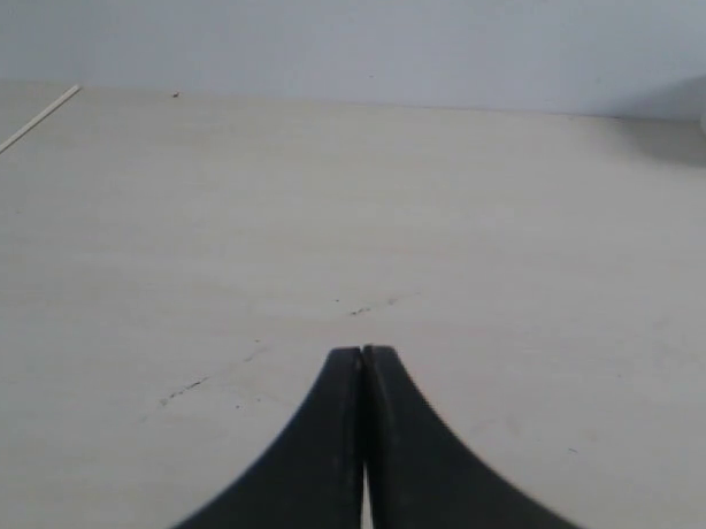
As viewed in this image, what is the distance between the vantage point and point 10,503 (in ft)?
0.904

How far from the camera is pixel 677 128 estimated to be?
2.056 feet

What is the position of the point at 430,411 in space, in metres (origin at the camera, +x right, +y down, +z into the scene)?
(0.012, 0.023, 0.091)

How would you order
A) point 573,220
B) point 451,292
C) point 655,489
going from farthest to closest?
point 573,220 → point 451,292 → point 655,489

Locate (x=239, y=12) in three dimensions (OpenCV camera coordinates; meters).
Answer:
(-0.121, -0.270, 0.598)

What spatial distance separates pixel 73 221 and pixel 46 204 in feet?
0.129

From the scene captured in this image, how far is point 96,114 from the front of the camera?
2.030 feet

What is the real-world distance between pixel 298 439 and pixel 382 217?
39.9 centimetres

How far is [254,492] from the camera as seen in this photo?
0.069 metres

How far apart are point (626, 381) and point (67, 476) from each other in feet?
1.016

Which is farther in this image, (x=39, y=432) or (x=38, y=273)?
(x=38, y=273)

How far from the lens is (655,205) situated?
1.637 ft

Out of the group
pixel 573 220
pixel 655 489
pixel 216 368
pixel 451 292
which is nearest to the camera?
pixel 655 489

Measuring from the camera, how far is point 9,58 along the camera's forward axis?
65.3cm

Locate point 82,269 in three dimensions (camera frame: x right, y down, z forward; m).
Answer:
(-0.194, 0.003, 0.410)

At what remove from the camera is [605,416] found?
322 mm

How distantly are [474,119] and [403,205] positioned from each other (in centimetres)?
20.8

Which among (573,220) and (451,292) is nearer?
(451,292)

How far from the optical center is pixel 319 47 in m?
0.618

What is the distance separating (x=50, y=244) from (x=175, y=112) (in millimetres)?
253

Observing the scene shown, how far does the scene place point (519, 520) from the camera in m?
0.062

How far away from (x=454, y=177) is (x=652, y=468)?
0.302 metres

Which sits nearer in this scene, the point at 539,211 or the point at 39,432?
the point at 39,432
